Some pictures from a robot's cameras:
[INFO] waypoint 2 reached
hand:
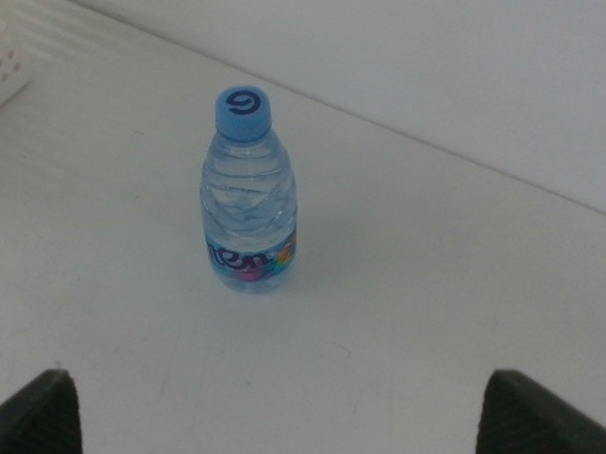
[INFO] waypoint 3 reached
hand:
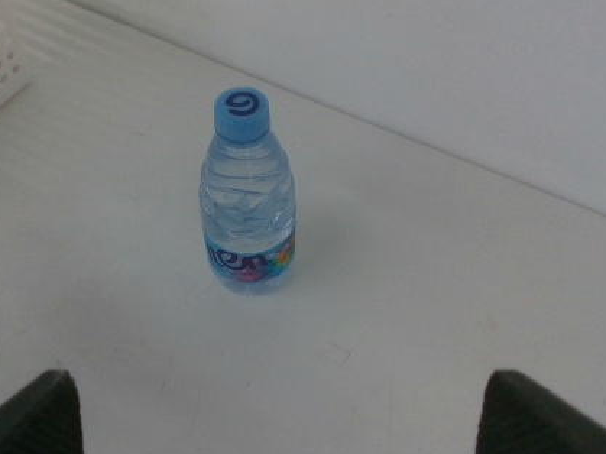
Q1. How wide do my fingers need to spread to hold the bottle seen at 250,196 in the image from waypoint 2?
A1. About 0.060 m across.

